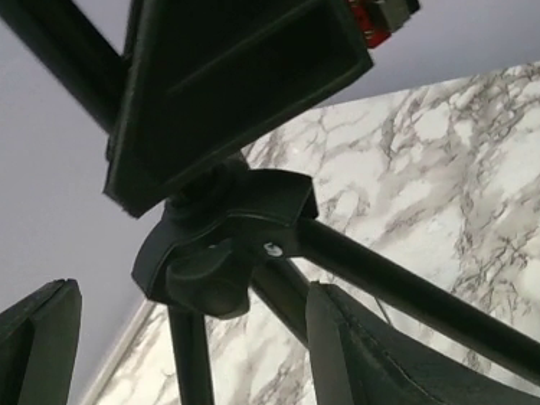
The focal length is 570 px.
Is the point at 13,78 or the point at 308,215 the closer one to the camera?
the point at 308,215

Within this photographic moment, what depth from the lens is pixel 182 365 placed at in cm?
20.8

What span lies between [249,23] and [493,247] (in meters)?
0.371

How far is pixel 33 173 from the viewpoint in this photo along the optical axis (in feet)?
1.952

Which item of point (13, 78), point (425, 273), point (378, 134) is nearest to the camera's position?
point (425, 273)

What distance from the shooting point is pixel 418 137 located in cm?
61.5

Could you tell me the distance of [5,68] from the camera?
576 mm

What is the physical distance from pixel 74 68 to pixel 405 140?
51.1cm

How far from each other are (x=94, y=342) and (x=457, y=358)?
41.2 cm

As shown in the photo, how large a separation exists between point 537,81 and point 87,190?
1.601 ft

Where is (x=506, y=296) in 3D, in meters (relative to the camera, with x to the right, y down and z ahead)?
(0.173, 0.069, 0.428)

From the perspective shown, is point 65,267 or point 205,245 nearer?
point 205,245

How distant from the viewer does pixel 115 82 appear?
0.523ft

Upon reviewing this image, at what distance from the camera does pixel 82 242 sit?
63.6cm

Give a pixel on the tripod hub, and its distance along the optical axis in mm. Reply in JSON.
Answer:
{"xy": [221, 257], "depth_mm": 168}

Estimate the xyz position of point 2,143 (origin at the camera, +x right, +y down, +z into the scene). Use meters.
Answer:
(-0.280, -0.062, 0.570)

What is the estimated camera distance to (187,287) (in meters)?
0.169

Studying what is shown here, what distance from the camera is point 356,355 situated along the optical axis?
0.099m
